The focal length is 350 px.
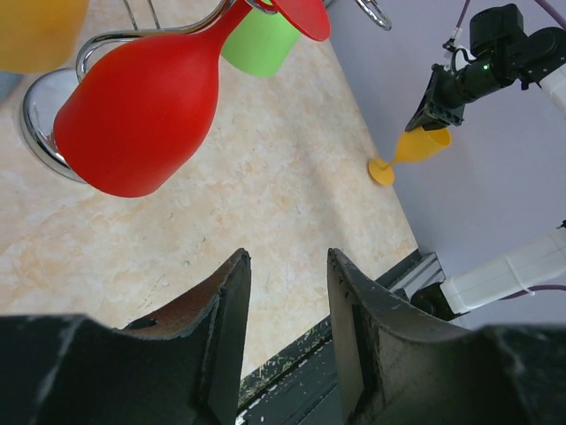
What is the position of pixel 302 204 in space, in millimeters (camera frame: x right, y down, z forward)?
(28, -15, 621)

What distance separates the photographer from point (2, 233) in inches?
12.90

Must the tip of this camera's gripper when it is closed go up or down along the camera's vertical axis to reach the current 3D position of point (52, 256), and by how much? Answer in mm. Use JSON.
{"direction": "down", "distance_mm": 25}

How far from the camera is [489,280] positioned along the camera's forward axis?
0.514 meters

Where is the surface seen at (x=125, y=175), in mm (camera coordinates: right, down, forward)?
(-100, -23, 212)

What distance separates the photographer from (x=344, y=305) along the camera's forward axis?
4.00 inches

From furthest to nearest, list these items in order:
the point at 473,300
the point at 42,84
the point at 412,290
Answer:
the point at 412,290
the point at 473,300
the point at 42,84

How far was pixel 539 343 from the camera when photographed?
0.106ft

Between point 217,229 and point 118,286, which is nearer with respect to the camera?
point 118,286

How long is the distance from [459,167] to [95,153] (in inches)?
31.30

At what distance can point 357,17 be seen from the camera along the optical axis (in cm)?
88.4

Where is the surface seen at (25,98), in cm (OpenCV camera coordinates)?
(-28.1, -12.3, 36.6)

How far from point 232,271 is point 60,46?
22.2cm

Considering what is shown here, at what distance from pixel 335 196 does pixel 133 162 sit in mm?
525

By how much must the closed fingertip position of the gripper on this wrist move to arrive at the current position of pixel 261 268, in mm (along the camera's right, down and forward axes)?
(-40, 64, 368)

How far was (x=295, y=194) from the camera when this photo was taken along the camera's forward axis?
2.023 feet

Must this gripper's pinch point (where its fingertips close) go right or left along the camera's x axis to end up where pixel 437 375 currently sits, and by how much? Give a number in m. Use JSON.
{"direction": "right", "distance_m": 0.019}

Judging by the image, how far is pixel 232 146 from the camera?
554mm

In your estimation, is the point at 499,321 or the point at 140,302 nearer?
the point at 140,302

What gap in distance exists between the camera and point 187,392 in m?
0.062

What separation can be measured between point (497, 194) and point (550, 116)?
7.13 inches

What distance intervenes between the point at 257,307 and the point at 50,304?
0.251m

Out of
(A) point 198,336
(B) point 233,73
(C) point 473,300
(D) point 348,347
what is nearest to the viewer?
(A) point 198,336

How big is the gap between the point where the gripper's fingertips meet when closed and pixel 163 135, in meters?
0.104

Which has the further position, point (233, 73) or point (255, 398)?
point (233, 73)

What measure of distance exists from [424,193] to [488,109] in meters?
0.238

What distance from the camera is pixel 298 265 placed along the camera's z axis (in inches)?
22.39
